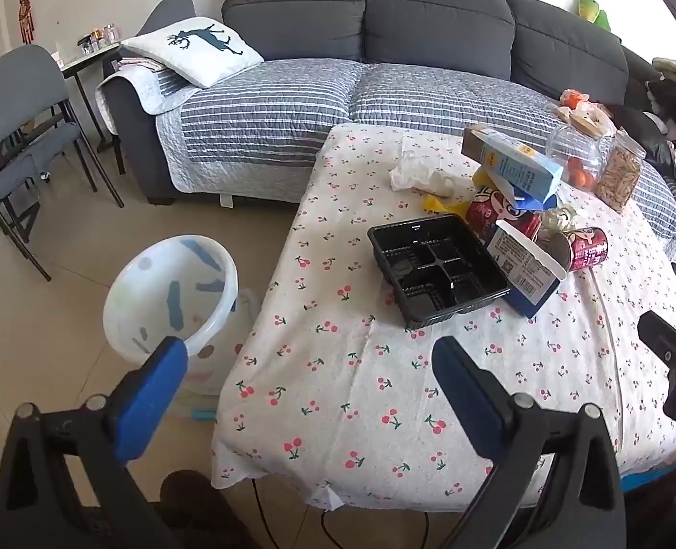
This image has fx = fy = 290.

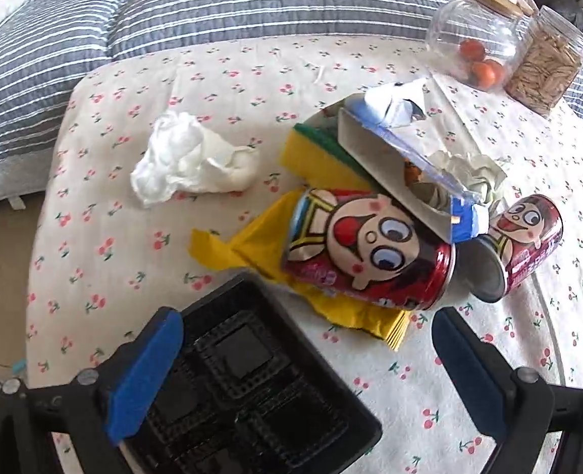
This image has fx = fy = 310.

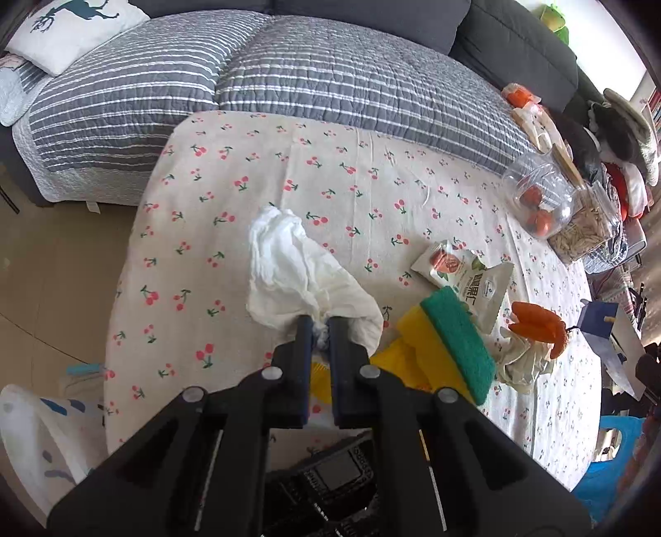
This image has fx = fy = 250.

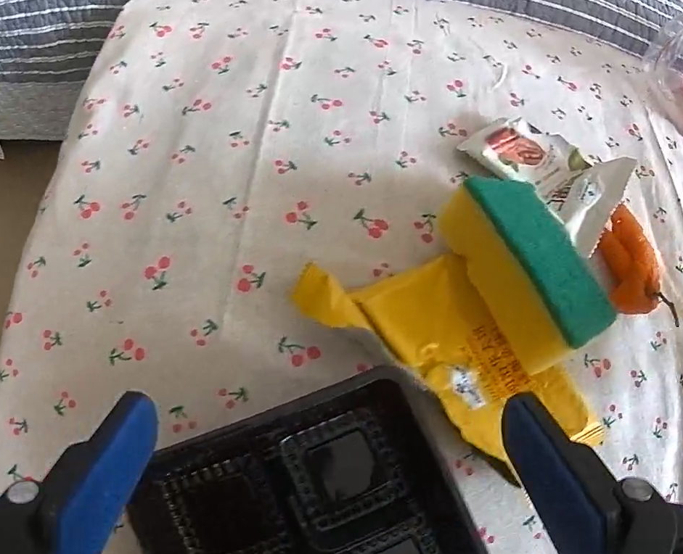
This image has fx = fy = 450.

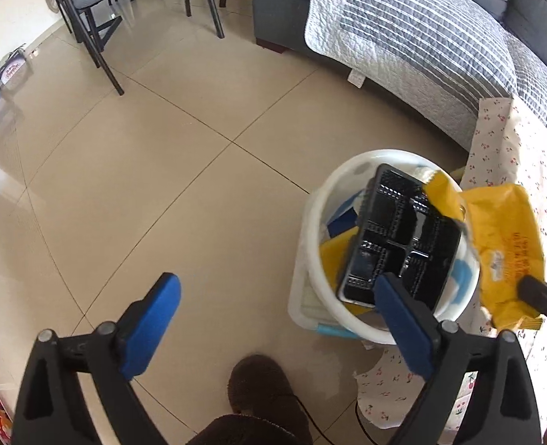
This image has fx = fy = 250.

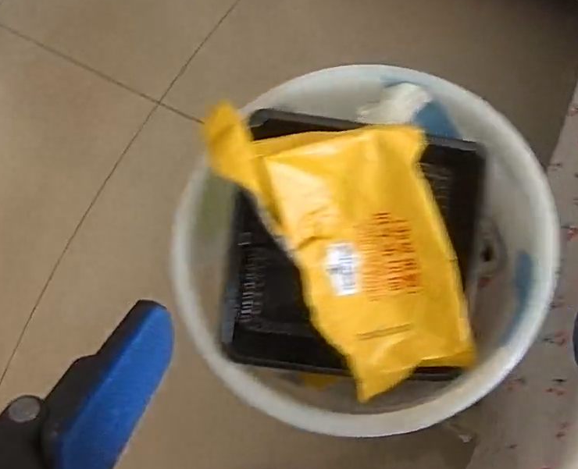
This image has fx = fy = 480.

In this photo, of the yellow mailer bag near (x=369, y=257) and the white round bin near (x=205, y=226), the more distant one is the white round bin.
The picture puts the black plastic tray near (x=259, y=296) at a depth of 22cm.
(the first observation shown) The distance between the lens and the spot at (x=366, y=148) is 48cm.
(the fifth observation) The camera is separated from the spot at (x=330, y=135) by 59cm.
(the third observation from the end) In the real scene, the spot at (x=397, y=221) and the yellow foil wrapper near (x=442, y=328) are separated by 6cm, point to point.
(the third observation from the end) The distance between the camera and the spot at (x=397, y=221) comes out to 23cm.
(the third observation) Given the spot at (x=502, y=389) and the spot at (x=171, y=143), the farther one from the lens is the spot at (x=171, y=143).
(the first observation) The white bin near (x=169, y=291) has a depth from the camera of 40cm.
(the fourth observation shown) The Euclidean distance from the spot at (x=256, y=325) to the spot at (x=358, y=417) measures 6cm.
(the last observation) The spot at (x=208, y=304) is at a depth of 23cm.
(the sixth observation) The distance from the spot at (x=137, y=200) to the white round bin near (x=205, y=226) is 39cm.
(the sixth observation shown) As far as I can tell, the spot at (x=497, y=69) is 57cm from the camera.
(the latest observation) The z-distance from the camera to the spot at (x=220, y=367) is 21cm.
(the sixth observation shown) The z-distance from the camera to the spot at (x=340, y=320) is 20cm.
